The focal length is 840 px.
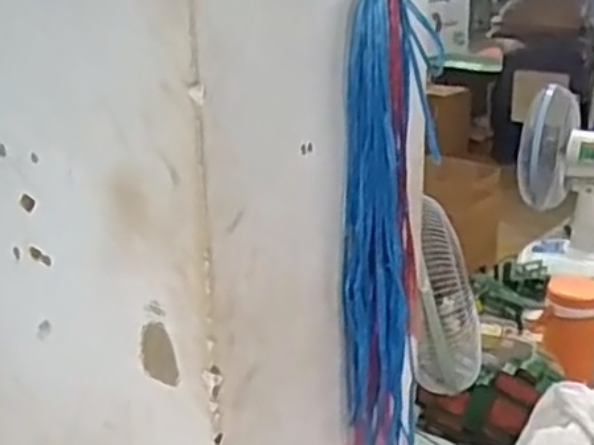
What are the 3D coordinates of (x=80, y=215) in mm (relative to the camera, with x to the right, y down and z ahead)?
(-242, -8, 926)

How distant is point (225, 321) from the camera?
0.879 m

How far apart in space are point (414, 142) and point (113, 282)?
401mm

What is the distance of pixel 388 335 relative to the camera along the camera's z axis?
1.077 m

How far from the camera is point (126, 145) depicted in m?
0.843

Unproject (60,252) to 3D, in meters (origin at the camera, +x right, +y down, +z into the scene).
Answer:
(-0.276, 0.035, 0.968)

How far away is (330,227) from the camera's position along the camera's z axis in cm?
100.3

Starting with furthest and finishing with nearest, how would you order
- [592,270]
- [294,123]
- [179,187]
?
[592,270] → [294,123] → [179,187]

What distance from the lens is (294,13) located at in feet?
2.832

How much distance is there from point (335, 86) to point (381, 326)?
31.4 cm

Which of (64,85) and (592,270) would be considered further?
(592,270)

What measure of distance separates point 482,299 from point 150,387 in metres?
1.420

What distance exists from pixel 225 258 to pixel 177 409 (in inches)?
7.55

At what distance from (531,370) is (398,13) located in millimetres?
879

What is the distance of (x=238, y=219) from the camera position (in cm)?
86.3

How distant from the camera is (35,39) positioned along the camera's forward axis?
88.3cm

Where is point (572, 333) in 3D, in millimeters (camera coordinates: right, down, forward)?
(602, 242, 1864)

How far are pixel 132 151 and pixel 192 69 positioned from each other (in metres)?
0.127

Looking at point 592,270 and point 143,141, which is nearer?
point 143,141

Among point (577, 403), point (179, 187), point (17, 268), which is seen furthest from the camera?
point (577, 403)

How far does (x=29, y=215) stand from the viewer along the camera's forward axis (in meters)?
0.965

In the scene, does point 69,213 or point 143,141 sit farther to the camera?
point 69,213

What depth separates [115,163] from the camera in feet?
2.772
